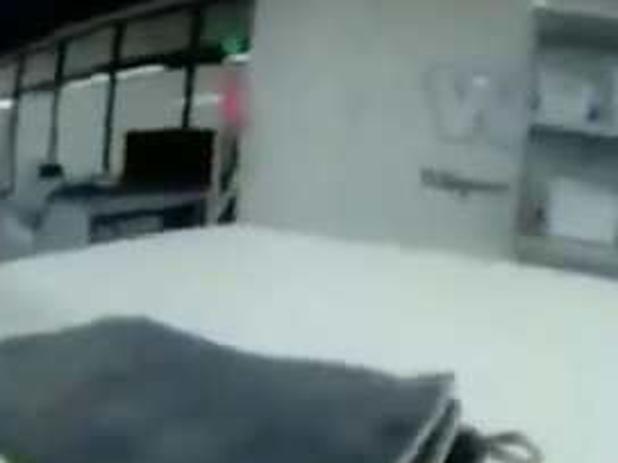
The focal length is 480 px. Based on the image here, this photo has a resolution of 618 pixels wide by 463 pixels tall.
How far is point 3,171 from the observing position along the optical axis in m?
5.04

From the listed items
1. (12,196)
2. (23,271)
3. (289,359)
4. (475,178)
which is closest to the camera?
(289,359)

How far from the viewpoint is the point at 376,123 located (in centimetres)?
291.5

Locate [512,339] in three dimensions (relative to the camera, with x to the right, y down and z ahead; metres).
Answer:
(0.234, 0.120, 0.510)

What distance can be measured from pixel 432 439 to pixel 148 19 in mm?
4706

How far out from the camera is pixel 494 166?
8.729 ft

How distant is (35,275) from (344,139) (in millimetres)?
2450

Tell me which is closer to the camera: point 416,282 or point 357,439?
point 357,439

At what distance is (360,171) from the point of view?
2972 millimetres

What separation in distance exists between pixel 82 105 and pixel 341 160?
3.07m

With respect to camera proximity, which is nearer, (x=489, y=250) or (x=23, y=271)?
(x=23, y=271)

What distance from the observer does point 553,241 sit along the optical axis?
208.8 cm

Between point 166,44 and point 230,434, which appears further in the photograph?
point 166,44

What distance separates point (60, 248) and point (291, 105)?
1628 millimetres

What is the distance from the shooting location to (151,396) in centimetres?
27.4

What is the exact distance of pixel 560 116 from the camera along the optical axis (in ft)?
6.72

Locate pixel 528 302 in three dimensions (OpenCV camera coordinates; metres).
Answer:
(0.334, 0.103, 0.677)

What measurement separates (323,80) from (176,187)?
44.40 inches

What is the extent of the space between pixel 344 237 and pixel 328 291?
2.34 meters

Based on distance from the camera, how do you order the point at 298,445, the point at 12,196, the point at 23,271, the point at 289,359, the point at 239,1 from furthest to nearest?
the point at 239,1
the point at 12,196
the point at 23,271
the point at 289,359
the point at 298,445

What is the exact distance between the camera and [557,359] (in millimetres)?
446

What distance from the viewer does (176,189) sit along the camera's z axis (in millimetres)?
2881

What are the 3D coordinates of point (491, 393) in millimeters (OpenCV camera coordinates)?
(153, 134, 367)
